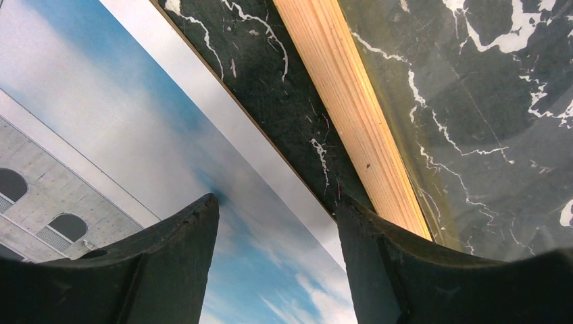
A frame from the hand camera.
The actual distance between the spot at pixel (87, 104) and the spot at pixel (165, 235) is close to 8cm.
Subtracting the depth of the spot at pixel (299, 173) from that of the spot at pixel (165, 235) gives -6cm.
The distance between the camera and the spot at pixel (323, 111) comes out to 13cm.
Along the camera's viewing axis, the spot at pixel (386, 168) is 13cm out.
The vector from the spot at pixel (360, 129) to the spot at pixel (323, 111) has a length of 2cm.
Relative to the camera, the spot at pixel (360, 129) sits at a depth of 12cm.
